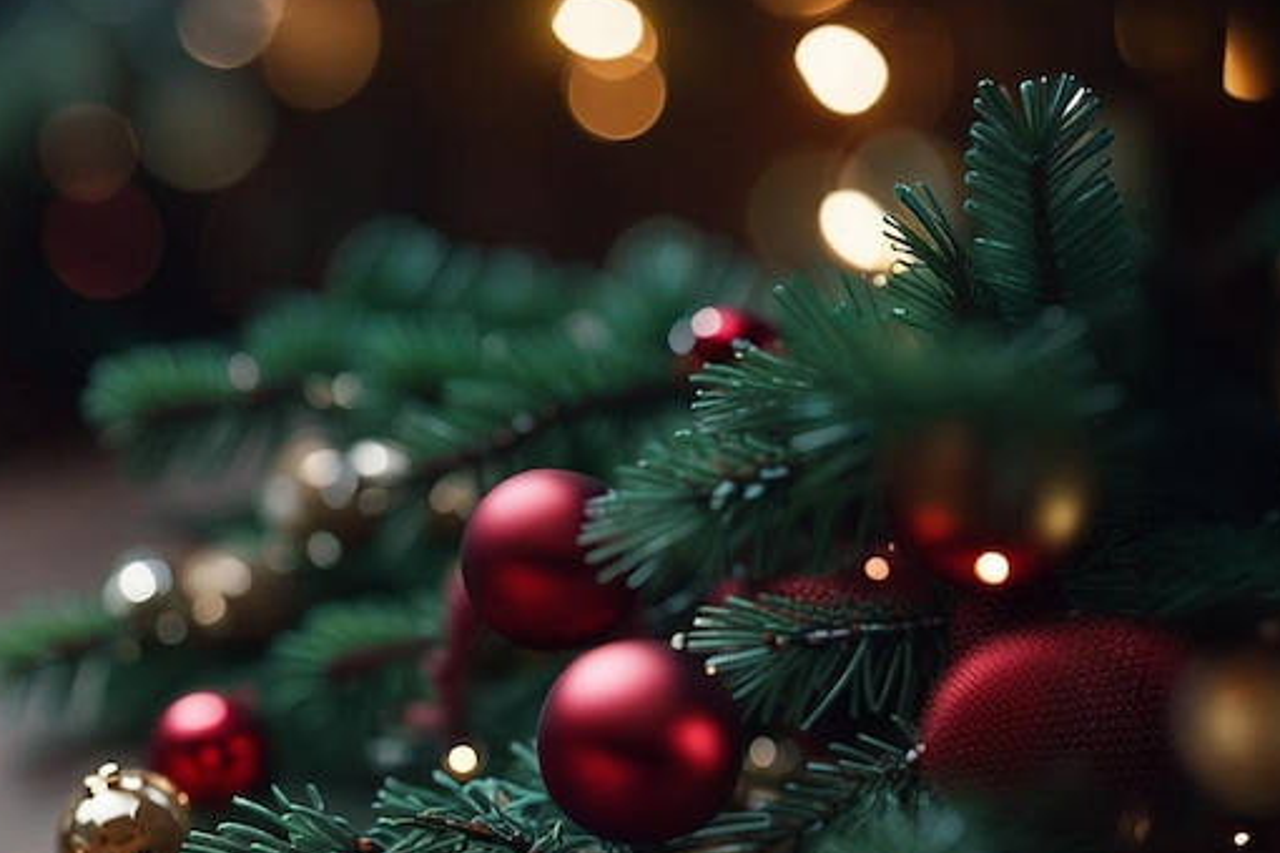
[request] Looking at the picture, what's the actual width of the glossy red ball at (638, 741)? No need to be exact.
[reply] 2 inches
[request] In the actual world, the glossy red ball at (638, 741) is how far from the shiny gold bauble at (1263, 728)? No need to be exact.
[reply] 5 inches
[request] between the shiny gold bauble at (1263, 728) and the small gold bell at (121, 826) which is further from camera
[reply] the small gold bell
